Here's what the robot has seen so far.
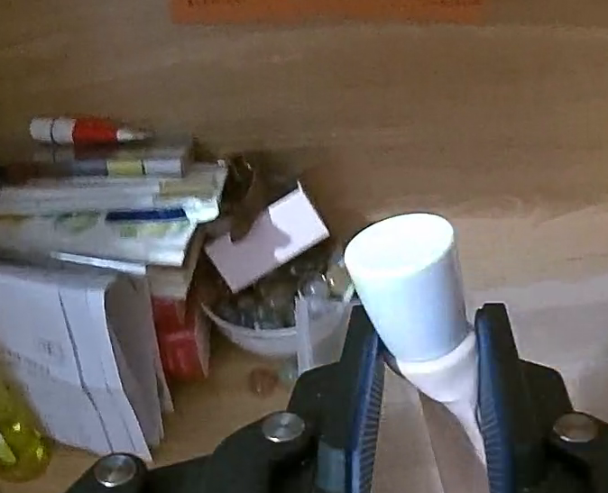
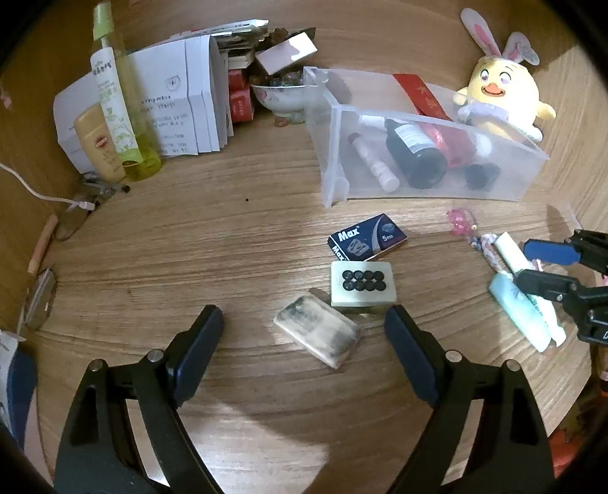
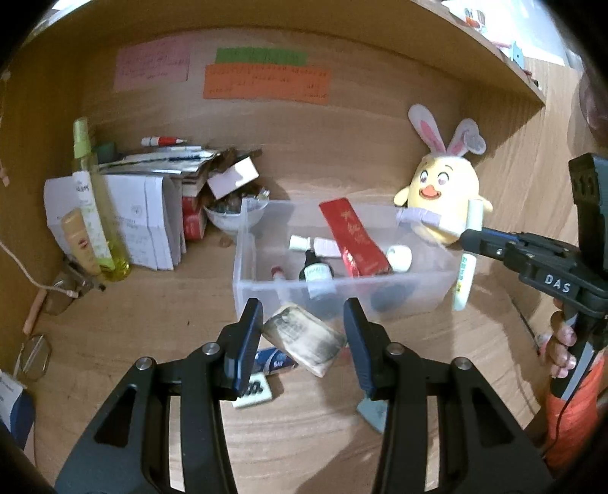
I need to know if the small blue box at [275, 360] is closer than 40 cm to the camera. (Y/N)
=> Y.
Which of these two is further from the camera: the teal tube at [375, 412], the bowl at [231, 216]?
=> Of the teal tube at [375, 412] and the bowl at [231, 216], the one farther from the camera is the bowl.
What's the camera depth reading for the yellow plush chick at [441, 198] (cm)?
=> The camera depth at the yellow plush chick at [441, 198] is 35.7 cm.
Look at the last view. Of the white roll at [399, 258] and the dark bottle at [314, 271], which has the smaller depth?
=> Of the two, the white roll at [399, 258] and the dark bottle at [314, 271], the one nearest the camera is the dark bottle.
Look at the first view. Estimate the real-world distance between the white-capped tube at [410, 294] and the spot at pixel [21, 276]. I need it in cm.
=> The distance separating the white-capped tube at [410, 294] and the spot at pixel [21, 276] is roughly 21.9 cm.
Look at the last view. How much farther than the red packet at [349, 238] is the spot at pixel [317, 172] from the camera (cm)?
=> Along the optical axis, the spot at pixel [317, 172] is offset behind the red packet at [349, 238] by 11.7 cm.
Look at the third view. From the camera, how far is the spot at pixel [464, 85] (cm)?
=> The camera sees the spot at pixel [464, 85] at a depth of 33.6 cm.
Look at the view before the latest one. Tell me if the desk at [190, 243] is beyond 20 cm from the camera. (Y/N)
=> N.
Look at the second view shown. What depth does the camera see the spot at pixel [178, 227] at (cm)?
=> The distance between the lens and the spot at pixel [178, 227] is 16.3 cm.
